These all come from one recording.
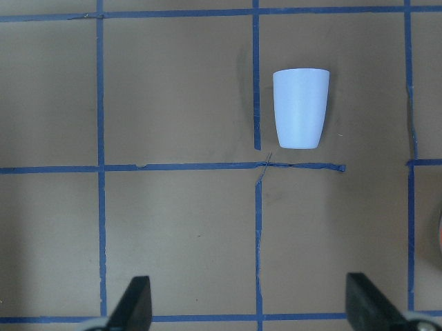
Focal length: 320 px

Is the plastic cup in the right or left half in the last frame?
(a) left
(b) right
(b)

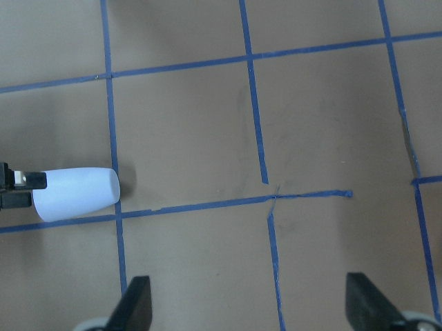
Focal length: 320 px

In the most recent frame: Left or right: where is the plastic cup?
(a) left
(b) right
(a)

